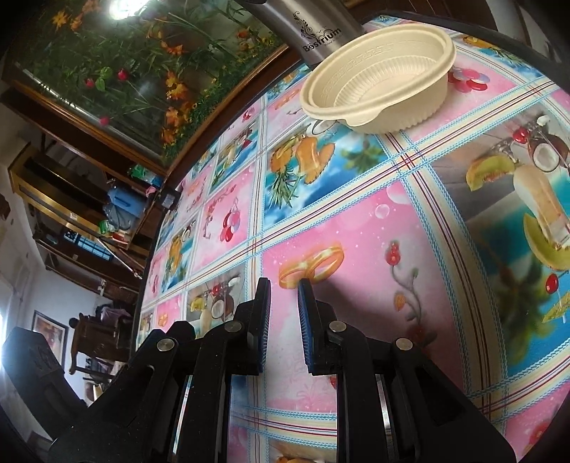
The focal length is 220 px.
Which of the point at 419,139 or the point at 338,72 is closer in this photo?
the point at 419,139

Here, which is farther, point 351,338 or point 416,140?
point 416,140

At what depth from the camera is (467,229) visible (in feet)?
0.257

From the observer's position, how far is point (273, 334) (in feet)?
0.452

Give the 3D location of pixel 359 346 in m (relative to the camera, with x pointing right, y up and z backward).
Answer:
(0.026, -0.038, -0.064)

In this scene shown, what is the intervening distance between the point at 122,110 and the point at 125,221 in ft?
3.056

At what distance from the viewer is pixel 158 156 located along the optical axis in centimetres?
125.7

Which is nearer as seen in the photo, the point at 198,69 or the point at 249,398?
the point at 249,398

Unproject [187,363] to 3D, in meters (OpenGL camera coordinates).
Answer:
(-0.034, -0.046, -0.063)

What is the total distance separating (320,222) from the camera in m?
0.152

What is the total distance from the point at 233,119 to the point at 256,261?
0.428 m

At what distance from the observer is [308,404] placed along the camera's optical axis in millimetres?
97

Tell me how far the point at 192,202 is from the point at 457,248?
434 mm

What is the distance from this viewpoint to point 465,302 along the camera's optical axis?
0.223ft

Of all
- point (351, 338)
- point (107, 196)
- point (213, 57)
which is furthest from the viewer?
point (107, 196)

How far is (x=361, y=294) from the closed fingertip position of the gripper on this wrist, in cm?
4.6

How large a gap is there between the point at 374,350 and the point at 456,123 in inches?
5.64

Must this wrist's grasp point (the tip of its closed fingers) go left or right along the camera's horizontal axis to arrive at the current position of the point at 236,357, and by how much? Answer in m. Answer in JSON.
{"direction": "left", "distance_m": 0.017}

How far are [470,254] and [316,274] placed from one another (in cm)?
9.2

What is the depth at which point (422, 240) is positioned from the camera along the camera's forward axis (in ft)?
0.313

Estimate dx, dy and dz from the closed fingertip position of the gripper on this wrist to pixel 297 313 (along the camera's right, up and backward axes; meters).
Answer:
(0.009, -0.014, -0.003)

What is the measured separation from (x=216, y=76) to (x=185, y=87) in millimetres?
178

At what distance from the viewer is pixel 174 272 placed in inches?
12.95

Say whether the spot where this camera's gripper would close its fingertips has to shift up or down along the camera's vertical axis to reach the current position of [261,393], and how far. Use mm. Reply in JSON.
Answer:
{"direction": "down", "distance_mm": 73}

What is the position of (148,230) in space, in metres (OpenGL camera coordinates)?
(-1.061, 0.018, -1.520)

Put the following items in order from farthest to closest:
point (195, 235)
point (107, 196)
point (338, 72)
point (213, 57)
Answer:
point (107, 196), point (213, 57), point (195, 235), point (338, 72)

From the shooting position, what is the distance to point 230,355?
67 mm
